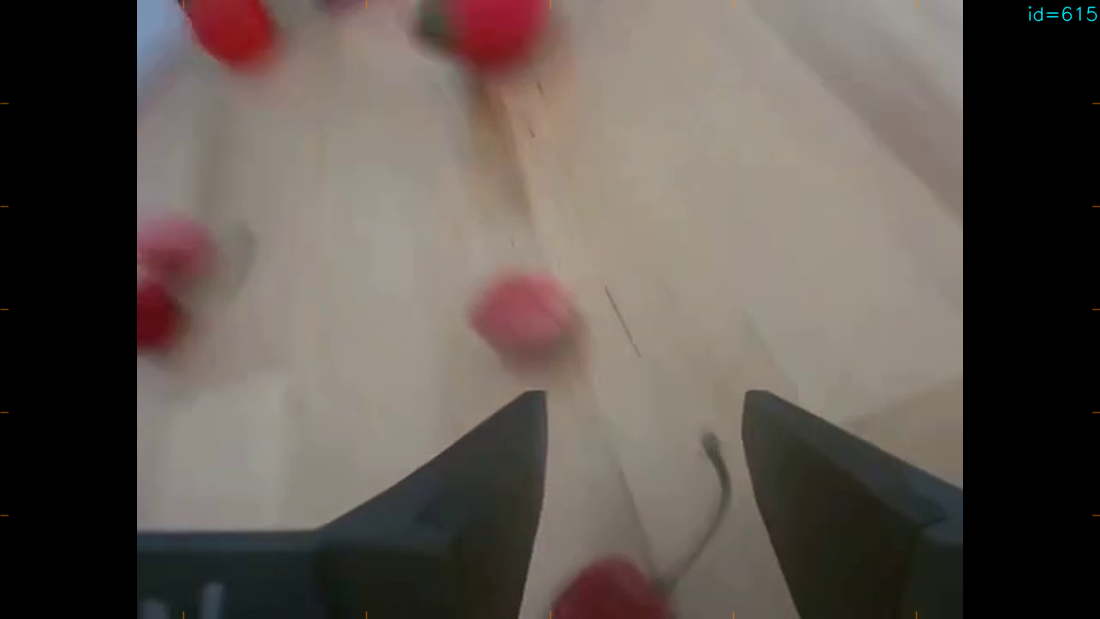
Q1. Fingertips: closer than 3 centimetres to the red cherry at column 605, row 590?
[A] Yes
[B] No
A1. [B]

